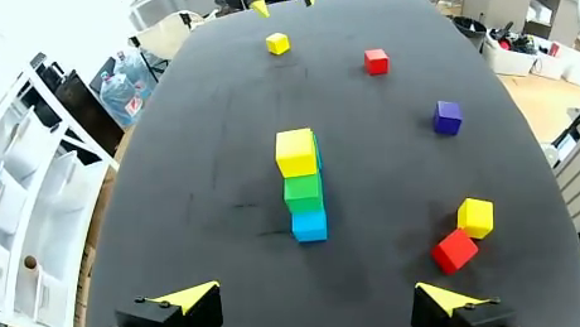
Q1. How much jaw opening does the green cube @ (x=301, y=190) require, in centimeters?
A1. 3.4 cm

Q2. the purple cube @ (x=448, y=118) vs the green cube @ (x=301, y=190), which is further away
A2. the purple cube

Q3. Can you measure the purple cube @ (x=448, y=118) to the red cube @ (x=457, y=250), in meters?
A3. 0.166 m

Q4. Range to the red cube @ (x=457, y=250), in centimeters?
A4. 21.4 cm

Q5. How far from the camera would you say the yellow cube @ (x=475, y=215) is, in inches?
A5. 8.9 in

